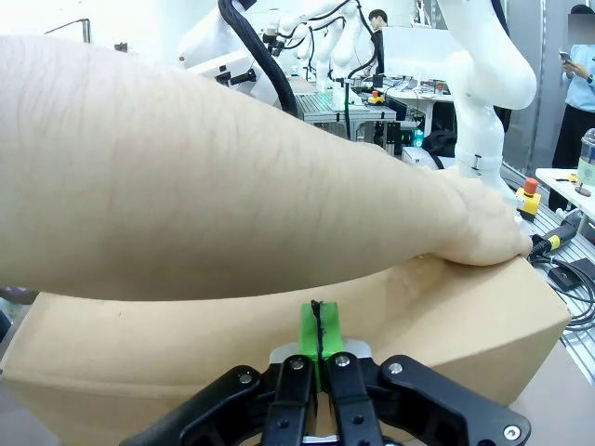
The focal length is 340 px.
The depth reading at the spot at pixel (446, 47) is 1.88 m.
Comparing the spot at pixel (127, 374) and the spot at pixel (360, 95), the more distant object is the spot at pixel (360, 95).
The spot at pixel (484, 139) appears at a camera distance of 0.60 m.
